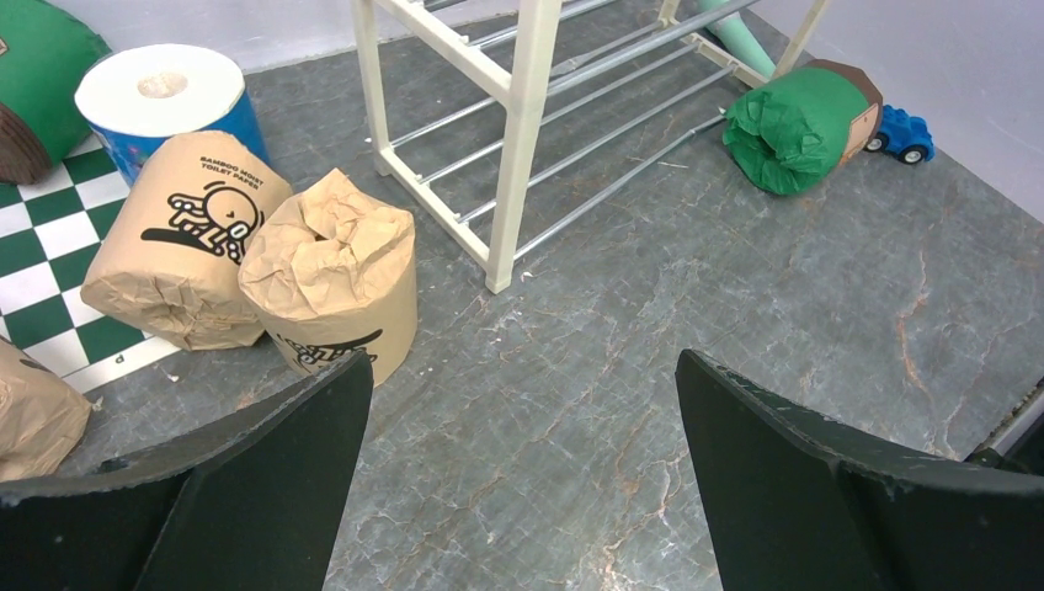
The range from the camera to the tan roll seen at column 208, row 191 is 350 millimeters.
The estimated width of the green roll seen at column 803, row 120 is 105 millimeters.
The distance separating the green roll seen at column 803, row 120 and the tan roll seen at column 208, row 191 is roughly 511 millimeters.
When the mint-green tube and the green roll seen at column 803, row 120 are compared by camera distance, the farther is the mint-green tube.
